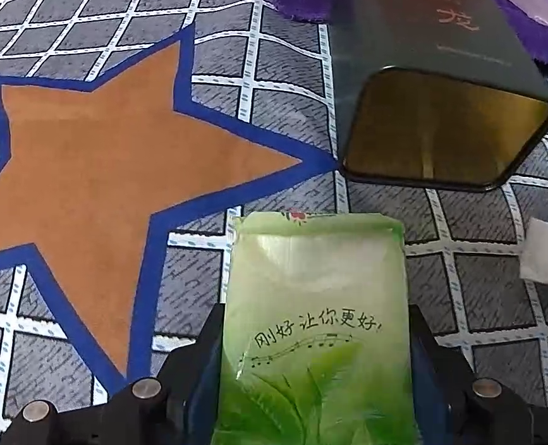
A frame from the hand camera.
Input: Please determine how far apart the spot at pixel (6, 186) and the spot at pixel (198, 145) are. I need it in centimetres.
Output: 9.2 cm
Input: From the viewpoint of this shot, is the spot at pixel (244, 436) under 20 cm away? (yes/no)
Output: yes
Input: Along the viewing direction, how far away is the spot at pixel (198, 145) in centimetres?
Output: 16.0 cm
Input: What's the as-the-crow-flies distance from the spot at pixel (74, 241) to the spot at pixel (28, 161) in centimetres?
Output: 5.2 cm
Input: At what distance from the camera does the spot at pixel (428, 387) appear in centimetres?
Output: 8.0 cm
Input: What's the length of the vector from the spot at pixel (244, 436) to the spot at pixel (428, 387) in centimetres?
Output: 4.7 cm
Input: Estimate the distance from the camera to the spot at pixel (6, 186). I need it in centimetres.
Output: 14.4 cm
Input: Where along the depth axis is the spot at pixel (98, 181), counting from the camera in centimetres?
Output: 14.9 cm
